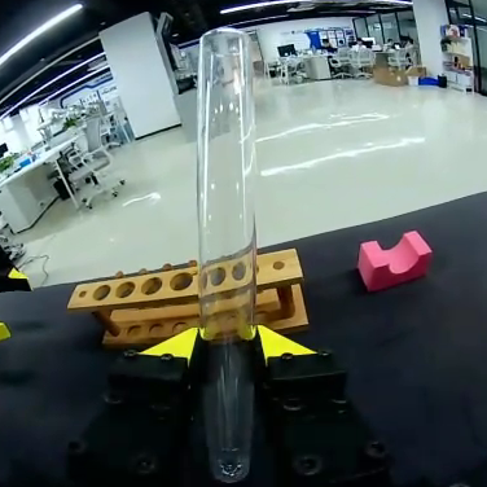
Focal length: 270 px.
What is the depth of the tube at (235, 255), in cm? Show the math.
Actual span: about 1.9 cm
Edge pixels: (200, 255), (255, 255)
Apparent span = 255 - 200 = 55 px
Depth = focal length * actual span / apparent span = 270 * 1.9 / 55 = 9.3 cm
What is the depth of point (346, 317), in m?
0.257
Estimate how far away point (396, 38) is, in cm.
437.1
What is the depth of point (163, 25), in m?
3.831
